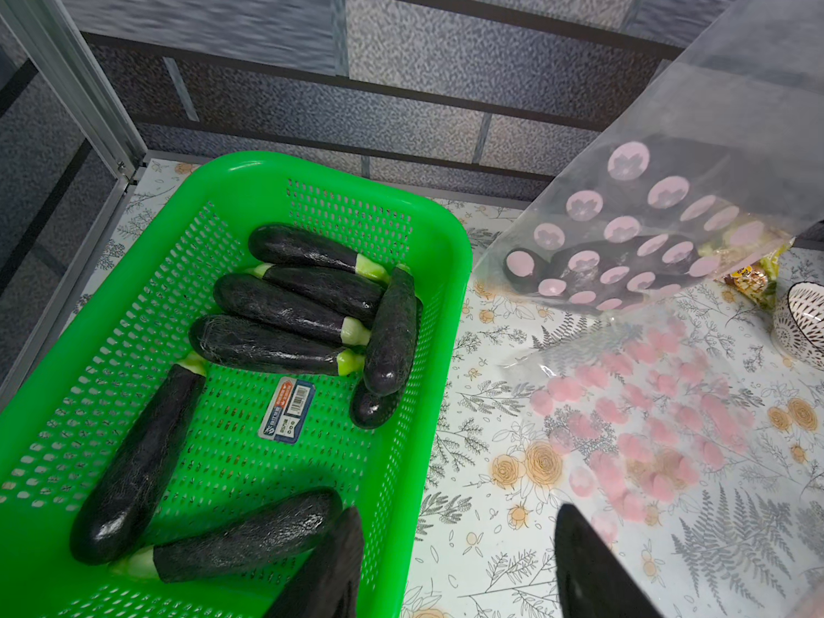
From the hand's current position, the eggplant at pixel (113, 518) is to the left.
Taken left-right from the claw, the green basket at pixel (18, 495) is located 25.4 centimetres left.
The approach-axis offset between the TCP and the green basket is 8.5 centimetres.
The eggplant at pixel (113, 518) lies ahead of the gripper tips, along the gripper axis, by 10.2 centimetres.
